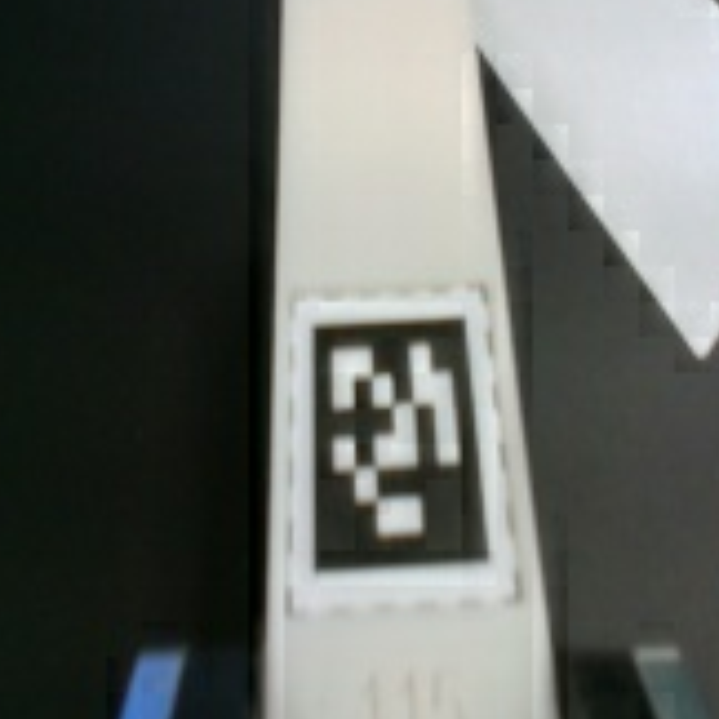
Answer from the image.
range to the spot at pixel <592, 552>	11.4 cm
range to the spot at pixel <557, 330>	12.9 cm
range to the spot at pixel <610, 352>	12.8 cm
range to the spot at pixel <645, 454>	12.0 cm
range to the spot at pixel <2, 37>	15.4 cm
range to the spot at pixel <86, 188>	13.9 cm
